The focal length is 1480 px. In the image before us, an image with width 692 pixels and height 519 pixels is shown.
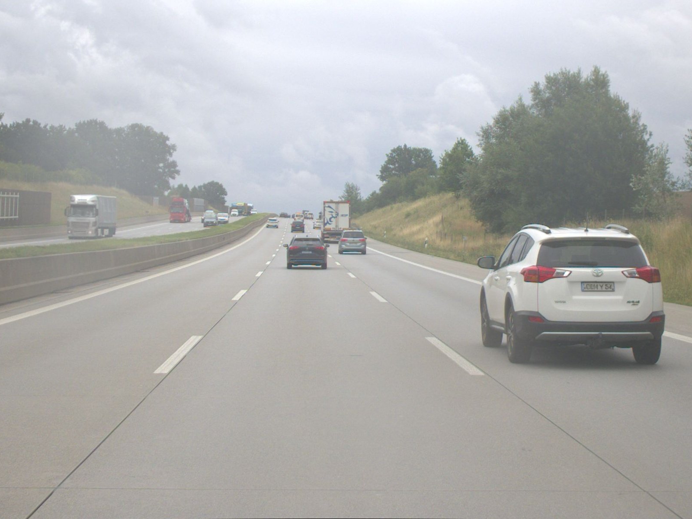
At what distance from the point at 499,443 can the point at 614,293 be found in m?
5.15

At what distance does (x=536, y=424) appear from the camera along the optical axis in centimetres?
1217

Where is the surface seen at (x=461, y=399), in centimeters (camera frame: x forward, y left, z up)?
(1394, -109, -130)

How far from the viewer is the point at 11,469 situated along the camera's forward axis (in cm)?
968

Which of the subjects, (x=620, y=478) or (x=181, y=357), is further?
(x=181, y=357)

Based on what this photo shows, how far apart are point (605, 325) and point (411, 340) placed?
255 inches

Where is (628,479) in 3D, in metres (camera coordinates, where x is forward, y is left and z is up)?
(9.51, -1.81, -1.40)

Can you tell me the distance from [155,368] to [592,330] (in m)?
4.92

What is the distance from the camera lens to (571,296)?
15.8m

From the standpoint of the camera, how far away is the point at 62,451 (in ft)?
34.3

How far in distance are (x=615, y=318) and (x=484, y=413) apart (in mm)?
3247

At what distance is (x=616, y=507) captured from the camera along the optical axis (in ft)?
28.2

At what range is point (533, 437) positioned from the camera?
37.5 feet

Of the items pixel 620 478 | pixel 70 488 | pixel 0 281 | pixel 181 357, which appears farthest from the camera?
pixel 0 281

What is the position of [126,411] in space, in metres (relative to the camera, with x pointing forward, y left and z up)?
(12.81, 1.90, -1.30)

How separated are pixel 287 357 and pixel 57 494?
984 cm

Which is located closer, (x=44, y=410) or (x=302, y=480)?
(x=302, y=480)

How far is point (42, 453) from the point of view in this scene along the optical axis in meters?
10.3

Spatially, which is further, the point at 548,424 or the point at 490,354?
the point at 490,354

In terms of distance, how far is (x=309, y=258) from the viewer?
60923 mm

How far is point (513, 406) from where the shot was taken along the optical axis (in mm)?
13461

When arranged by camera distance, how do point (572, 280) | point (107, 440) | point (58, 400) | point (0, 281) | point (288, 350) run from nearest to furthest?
point (107, 440) < point (58, 400) < point (572, 280) < point (288, 350) < point (0, 281)

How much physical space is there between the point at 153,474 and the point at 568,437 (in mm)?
3470
